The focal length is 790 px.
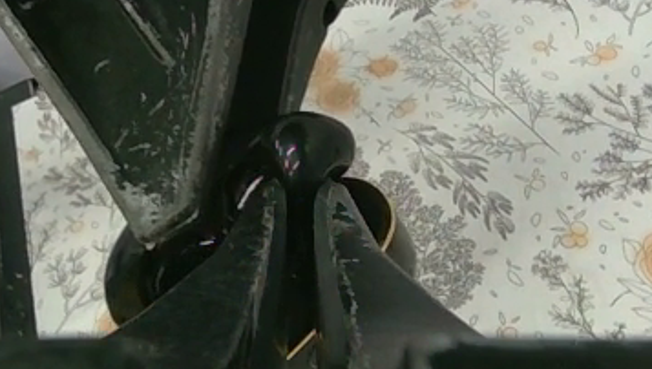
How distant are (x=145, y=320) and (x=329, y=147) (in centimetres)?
6.7

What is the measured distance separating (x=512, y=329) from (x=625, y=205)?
3.75 inches

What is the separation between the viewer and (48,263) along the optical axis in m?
0.516

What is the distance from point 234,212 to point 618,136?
1.203 ft

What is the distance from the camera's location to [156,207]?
143 millimetres

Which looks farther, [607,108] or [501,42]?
[501,42]

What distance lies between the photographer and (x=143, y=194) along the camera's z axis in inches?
5.68

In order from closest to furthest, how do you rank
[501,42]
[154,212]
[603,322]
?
[154,212] → [603,322] → [501,42]

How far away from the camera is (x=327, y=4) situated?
0.209 metres

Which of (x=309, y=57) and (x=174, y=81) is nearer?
(x=174, y=81)

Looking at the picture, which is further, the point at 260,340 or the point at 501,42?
the point at 501,42

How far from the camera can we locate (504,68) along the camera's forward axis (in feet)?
1.704

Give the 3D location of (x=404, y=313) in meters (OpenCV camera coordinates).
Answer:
(0.008, 0.014, 0.088)

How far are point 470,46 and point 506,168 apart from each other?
11.2cm

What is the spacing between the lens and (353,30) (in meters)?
0.583

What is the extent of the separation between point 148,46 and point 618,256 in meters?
0.323

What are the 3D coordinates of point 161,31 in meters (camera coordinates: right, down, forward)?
(-0.034, -0.031, 0.159)

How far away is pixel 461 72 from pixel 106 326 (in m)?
0.276

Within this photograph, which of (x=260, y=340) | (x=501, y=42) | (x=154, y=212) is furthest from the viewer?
(x=501, y=42)

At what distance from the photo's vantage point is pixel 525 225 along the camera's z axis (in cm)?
44.0

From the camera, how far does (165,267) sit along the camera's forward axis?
14.3 cm

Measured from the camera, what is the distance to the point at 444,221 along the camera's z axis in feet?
1.494

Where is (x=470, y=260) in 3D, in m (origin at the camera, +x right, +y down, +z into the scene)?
(0.078, 0.040, 0.436)
